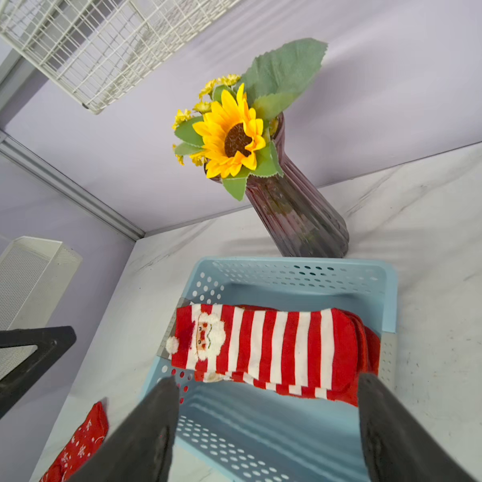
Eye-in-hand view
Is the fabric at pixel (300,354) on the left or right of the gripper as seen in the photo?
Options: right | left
right

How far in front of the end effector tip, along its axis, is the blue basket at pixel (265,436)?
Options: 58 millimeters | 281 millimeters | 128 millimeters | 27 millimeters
128 millimeters

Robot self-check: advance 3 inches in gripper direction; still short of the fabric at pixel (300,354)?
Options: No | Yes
Yes

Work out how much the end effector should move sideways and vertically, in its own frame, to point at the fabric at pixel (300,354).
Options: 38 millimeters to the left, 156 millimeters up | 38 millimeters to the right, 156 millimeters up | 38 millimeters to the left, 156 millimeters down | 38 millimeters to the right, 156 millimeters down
38 millimeters to the right, 156 millimeters down

